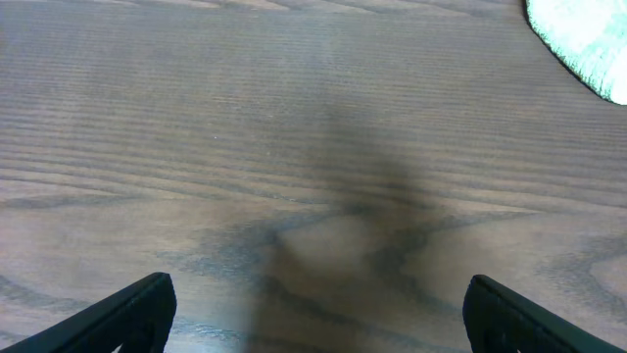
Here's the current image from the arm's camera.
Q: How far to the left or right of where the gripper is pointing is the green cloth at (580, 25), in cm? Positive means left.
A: -22.2
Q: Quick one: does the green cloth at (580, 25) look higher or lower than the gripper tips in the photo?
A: higher
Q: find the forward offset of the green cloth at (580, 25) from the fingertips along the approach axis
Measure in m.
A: 0.223
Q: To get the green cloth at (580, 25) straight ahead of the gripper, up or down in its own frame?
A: up
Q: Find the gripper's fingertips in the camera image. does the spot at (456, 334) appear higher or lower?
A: lower
